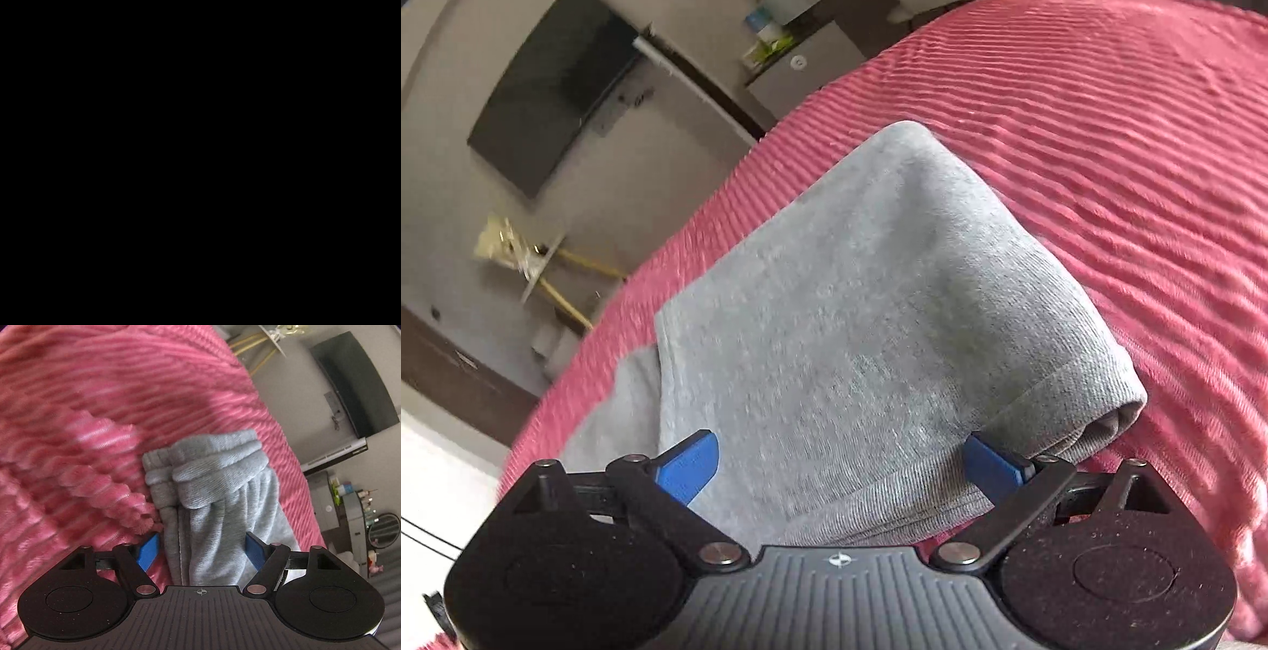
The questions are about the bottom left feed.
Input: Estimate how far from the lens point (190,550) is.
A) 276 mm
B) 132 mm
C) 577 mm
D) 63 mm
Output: B
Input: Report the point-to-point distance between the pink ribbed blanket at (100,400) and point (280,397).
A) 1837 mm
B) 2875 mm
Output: A
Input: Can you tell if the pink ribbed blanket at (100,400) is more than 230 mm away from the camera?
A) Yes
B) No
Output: B
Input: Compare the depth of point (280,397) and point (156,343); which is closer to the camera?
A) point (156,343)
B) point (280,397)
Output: A
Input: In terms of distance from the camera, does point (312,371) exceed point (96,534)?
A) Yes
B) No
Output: A
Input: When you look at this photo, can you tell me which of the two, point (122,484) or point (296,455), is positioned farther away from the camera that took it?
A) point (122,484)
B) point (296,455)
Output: B
